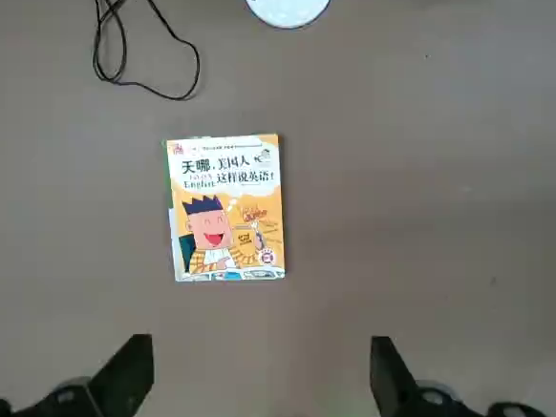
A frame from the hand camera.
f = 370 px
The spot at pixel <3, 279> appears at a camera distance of 25.8 inches.
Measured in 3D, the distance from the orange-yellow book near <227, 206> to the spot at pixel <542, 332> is 24.1 inches.
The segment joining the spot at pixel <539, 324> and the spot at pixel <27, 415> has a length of 31.3 inches.
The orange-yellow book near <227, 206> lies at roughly 23.7 inches from the camera.
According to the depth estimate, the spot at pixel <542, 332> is 25.9 inches from the camera.
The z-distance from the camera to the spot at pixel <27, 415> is 3.8 inches.
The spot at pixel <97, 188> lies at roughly 24.6 inches from the camera.
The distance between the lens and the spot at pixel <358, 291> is 25.6 inches.
